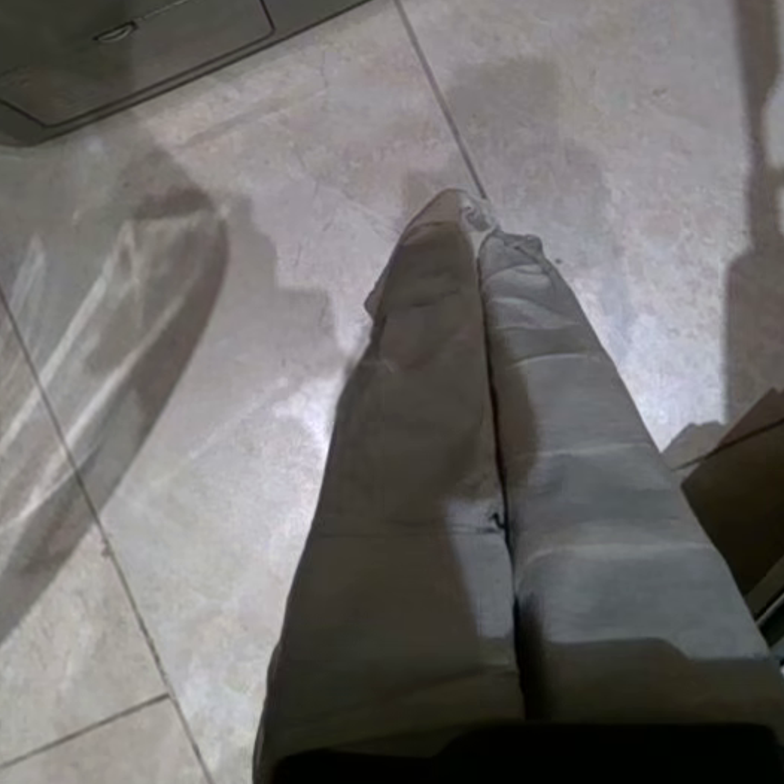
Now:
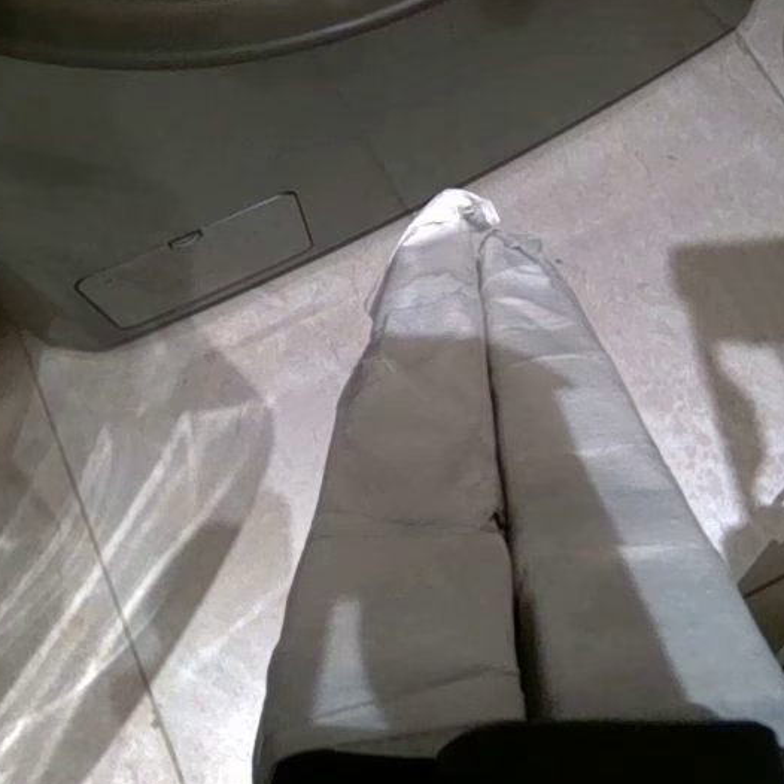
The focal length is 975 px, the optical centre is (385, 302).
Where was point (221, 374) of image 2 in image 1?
[167, 178]
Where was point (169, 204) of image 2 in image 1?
out of view
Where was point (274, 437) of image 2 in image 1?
[230, 253]
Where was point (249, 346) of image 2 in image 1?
[200, 146]
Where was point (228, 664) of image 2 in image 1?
[180, 495]
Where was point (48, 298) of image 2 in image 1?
out of view
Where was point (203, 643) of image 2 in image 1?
[153, 474]
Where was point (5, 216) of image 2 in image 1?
out of view
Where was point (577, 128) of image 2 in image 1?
out of view
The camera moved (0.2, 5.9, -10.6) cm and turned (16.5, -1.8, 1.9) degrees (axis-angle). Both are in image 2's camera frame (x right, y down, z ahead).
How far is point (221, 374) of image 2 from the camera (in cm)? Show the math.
Match in image 1: (167, 178)
Lens distortion: small
With the camera's turn undone = (167, 178) rotated by (-16.5, 1.8, -1.9) degrees = (199, 468)
Parallax in y = 468 - 374 = 94 px
Pixels from centre = 468 - 302 = 166 px
Depth = (focal length * move down - pixels from centre * move ahead) / parallax = (975 * 5.9 - 166 * (-10.6)) / 94 = (5752.5 - (-1759.6)) / 94 = 7512.1 / 94 = 79.9 cm
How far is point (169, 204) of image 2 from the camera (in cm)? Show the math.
Match in image 1: out of view, so can't triangulate
Depth by eye ~ 63.1 cm
